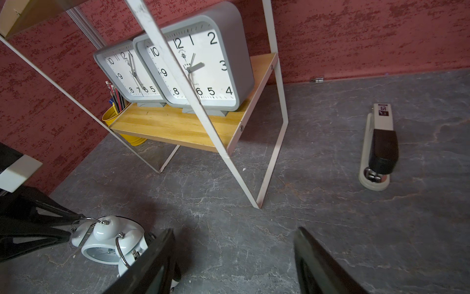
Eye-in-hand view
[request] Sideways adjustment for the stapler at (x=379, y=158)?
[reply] Right by 197 millimeters.
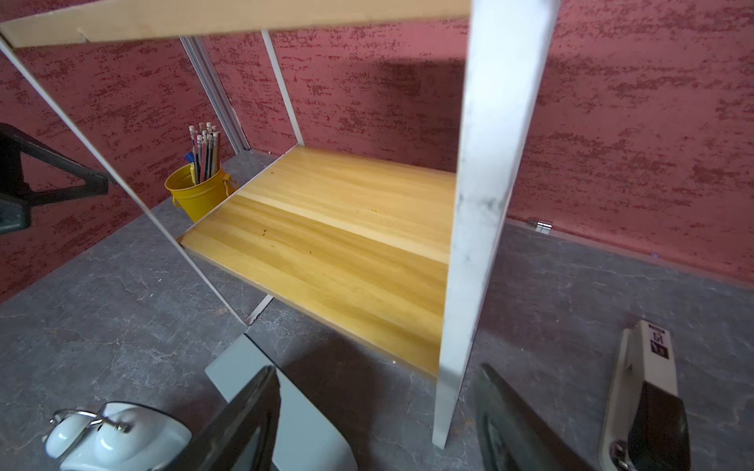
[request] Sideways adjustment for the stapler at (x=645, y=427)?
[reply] Right by 216 millimeters.
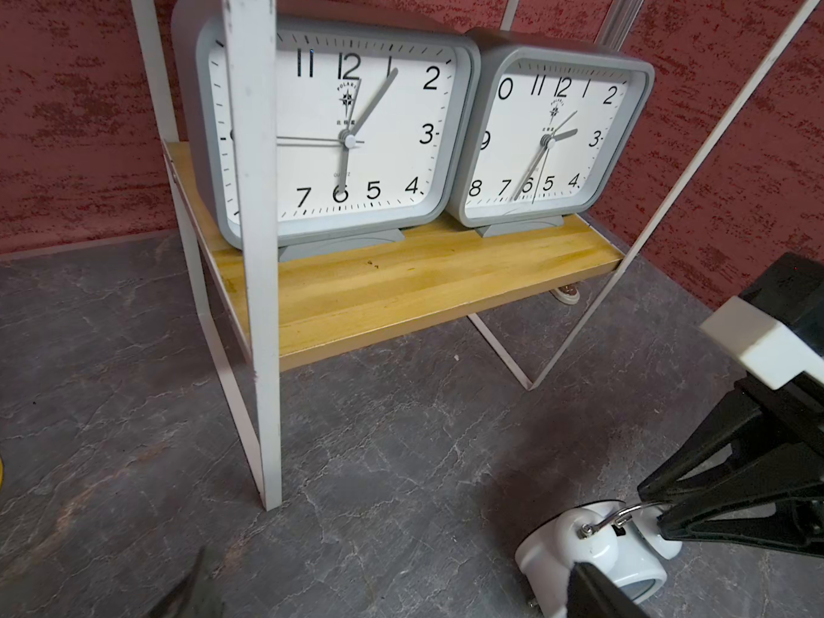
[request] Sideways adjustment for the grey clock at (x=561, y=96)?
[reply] Right by 109 millimeters.
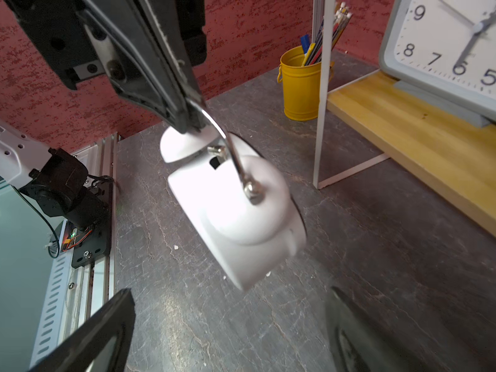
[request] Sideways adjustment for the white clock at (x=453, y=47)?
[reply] Right by 193 millimeters.
